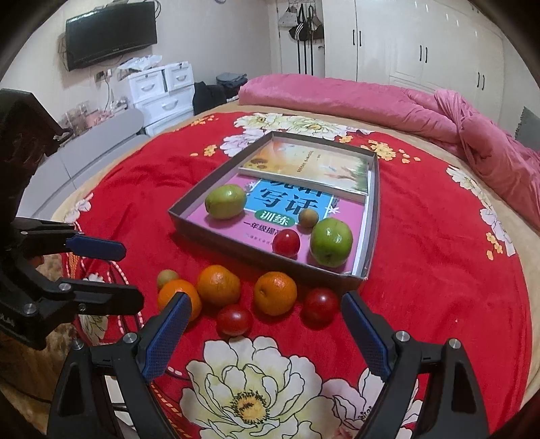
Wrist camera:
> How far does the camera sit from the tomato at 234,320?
16.1 cm
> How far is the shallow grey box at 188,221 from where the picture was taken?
21.0 cm
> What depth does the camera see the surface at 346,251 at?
17.9 cm
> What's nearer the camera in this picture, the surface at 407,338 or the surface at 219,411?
the surface at 407,338
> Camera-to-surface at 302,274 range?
17.7 cm
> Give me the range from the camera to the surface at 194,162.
36.0 cm
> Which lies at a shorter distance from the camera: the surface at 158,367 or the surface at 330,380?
the surface at 158,367
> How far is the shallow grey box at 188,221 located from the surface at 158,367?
16.5 cm
